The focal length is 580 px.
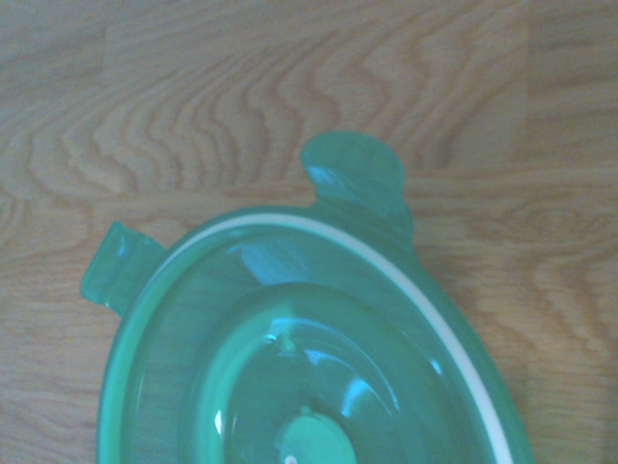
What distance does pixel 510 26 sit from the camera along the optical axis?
173 millimetres

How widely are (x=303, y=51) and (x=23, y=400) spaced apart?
0.23 metres

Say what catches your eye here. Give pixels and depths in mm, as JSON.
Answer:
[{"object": "lid", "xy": [319, 347], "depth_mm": 192}]

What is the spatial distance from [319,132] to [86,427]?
178 mm

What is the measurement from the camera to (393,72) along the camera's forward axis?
19.4 centimetres

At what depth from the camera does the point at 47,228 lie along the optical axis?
300 mm

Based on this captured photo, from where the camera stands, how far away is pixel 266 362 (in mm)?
207

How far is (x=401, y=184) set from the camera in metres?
0.19

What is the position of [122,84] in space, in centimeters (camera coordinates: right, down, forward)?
(-8.7, -6.6, 27.3)

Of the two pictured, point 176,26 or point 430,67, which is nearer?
point 430,67

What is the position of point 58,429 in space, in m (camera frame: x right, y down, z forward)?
(-0.122, 0.098, 0.286)

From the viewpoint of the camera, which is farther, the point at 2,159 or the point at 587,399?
the point at 2,159

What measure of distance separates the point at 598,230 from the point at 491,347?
44 millimetres

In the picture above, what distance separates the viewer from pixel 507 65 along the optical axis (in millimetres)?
173

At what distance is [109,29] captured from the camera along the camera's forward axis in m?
0.28

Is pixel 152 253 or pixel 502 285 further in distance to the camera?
pixel 152 253

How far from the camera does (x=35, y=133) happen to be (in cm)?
31.2

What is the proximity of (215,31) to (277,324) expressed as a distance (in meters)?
0.12
